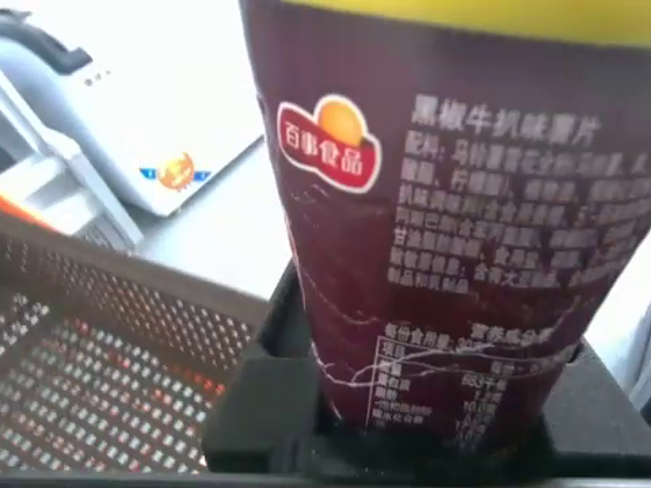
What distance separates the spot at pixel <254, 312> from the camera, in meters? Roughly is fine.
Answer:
0.27 m
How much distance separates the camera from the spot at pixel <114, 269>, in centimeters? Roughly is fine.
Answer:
31 cm
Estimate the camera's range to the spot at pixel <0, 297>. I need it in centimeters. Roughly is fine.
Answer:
41 cm
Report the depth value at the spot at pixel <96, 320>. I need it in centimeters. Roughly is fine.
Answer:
36 cm
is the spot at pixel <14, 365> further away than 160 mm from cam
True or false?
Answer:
True
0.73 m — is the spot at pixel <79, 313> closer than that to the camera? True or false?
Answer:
True
